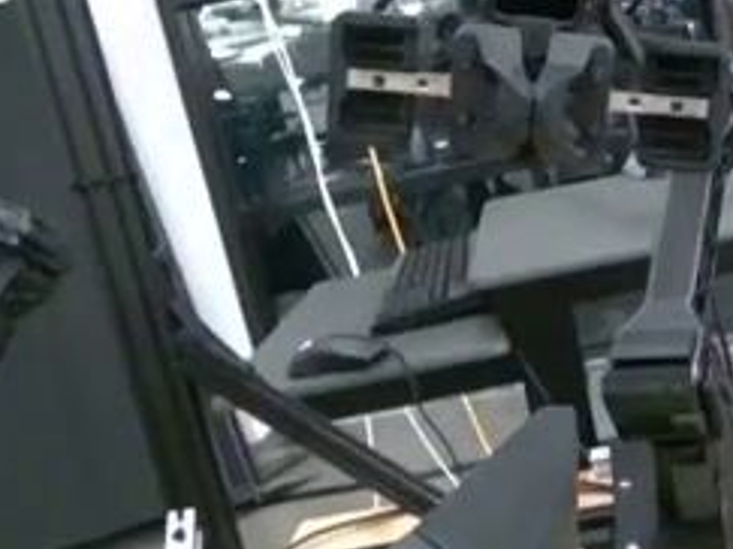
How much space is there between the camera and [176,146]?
3.993 metres

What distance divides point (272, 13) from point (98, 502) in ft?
6.178

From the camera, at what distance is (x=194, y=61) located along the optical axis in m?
4.023

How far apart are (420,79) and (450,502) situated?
390mm

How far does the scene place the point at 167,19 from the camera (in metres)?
4.015

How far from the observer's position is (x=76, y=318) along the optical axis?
3536mm

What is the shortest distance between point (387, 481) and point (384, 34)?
43.8 cm

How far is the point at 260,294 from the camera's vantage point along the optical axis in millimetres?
4145

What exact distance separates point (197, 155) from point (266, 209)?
0.334m

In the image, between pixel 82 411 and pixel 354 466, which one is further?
pixel 82 411

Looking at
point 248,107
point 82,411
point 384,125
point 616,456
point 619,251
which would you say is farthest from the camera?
point 248,107

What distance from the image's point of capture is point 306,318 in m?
1.635

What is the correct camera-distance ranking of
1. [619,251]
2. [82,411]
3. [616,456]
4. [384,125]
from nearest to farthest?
[384,125], [616,456], [619,251], [82,411]

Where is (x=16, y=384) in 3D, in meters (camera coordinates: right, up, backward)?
(-1.083, -0.351, -3.399)

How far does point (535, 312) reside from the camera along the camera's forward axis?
1245 millimetres

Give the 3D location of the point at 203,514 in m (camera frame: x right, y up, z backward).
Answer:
(-0.124, -0.190, -0.817)

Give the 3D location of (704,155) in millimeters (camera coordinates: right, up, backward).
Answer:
(168, 60, -466)

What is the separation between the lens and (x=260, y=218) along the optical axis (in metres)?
4.108

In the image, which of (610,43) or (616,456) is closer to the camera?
(610,43)

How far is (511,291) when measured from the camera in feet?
4.107

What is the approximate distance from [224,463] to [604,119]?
1.693ft

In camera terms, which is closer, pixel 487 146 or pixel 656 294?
pixel 487 146

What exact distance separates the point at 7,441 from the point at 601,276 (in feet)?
8.642
